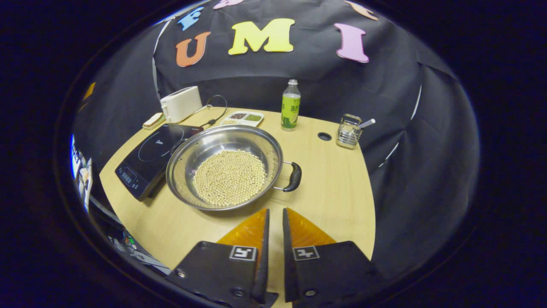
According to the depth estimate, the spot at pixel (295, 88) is 410 mm from the camera.
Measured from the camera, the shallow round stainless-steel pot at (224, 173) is 342 mm away.
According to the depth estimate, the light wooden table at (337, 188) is 324 mm from the camera.
